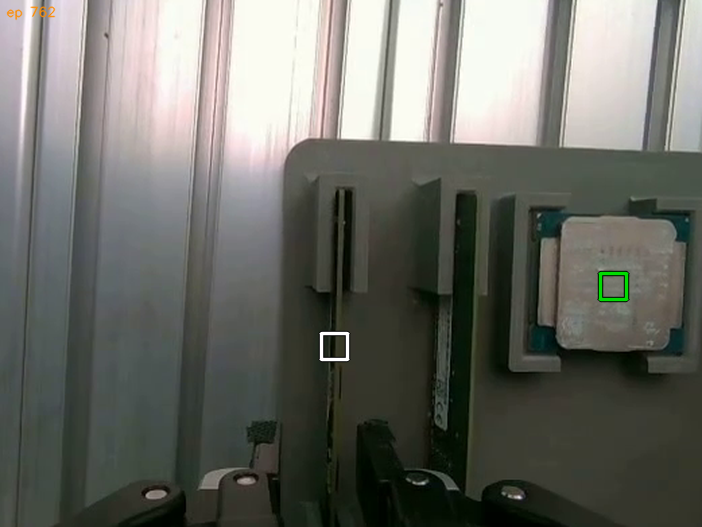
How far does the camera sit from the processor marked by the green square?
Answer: Around 16.9 cm
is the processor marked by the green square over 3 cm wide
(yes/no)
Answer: Yes
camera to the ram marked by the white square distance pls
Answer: Around 16.4 cm
